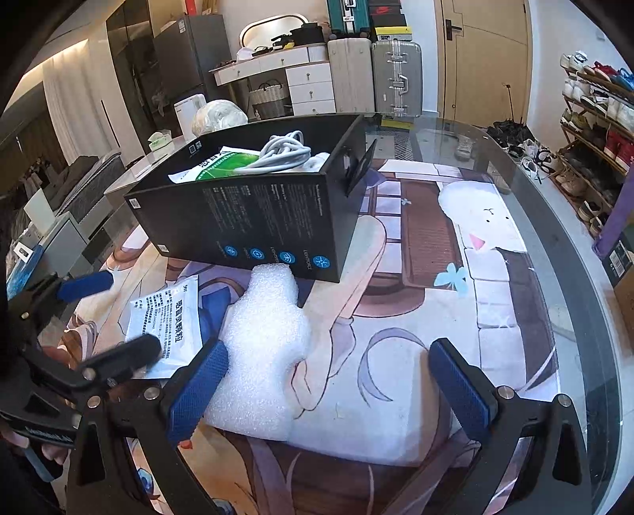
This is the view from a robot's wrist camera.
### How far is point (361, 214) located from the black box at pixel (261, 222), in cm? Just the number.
9.5

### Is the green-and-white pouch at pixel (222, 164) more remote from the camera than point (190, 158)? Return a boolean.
false

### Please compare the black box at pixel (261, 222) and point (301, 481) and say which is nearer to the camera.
point (301, 481)

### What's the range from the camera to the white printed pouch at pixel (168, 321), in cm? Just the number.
14.1

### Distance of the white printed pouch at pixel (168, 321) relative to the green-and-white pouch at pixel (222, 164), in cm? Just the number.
12.7

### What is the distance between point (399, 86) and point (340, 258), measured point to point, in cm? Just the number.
178.5

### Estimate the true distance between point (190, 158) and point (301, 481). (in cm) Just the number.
27.9

